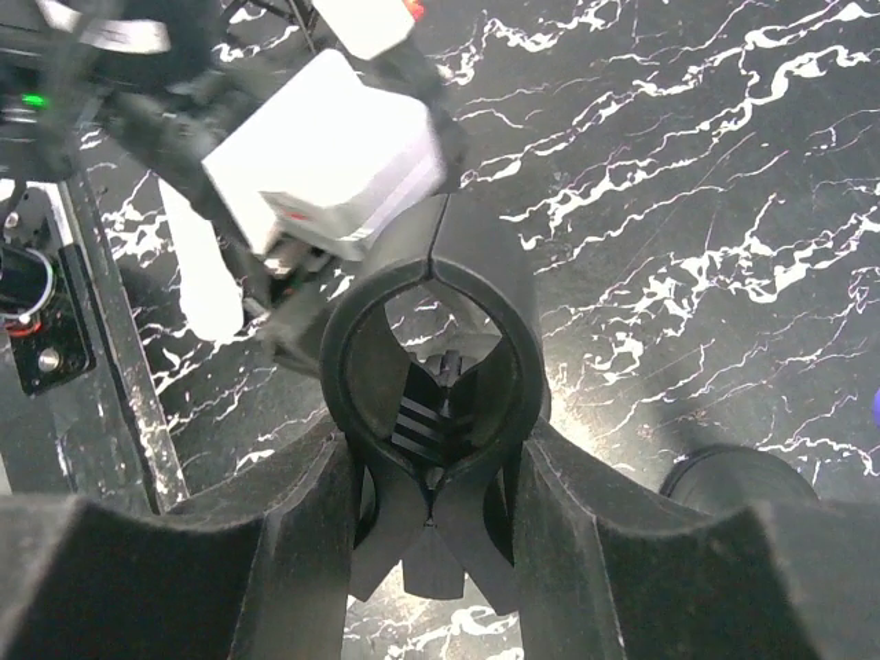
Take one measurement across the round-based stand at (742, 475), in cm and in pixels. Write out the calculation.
Actual size ~ 9.2 cm
Endpoints: (662, 487), (793, 468)
Size in pixels = sqrt((793 - 662)**2 + (487 - 468)**2) = 132 px
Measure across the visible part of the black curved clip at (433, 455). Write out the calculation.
Actual size ~ 9.9 cm
Endpoints: (433, 198), (433, 597)
Size in pixels = 597 - 198 = 399 px
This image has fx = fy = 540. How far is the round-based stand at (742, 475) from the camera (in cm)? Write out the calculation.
Distance = focal length * actual size / size in pixels = 540 * 9.2 / 132 = 37.6 cm
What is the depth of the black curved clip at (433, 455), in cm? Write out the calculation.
Distance = focal length * actual size / size in pixels = 540 * 9.9 / 399 = 13.4 cm
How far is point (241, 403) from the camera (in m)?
0.462
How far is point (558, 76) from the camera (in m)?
0.474
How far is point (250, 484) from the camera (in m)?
0.083
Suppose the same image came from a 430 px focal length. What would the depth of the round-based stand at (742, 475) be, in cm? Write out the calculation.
Distance = focal length * actual size / size in pixels = 430 * 9.2 / 132 = 30.0 cm
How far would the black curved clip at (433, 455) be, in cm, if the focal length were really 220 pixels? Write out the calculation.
Distance = focal length * actual size / size in pixels = 220 * 9.9 / 399 = 5.5 cm
